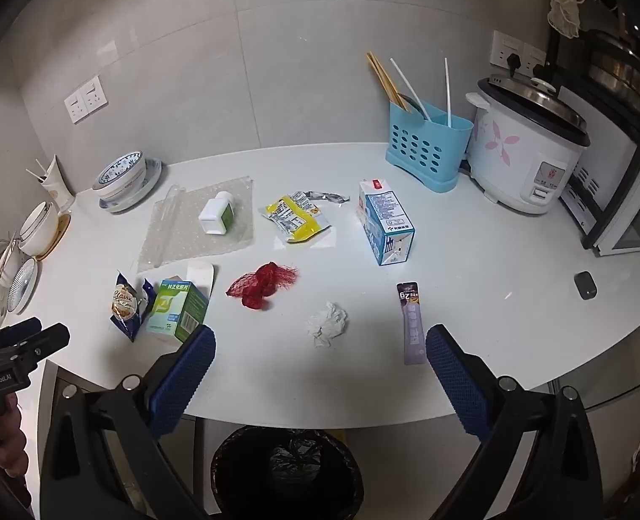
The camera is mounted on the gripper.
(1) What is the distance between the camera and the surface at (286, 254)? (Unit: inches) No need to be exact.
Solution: It's roughly 15 inches from the lens.
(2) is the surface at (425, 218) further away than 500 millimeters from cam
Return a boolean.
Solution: False
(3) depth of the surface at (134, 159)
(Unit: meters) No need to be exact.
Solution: 0.50 meters from the camera.
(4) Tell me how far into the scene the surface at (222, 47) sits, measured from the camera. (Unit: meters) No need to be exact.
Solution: Its depth is about 0.36 meters.
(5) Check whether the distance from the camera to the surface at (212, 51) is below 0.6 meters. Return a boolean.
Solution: True
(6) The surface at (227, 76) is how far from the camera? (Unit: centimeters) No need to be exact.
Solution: That's 41 centimeters.
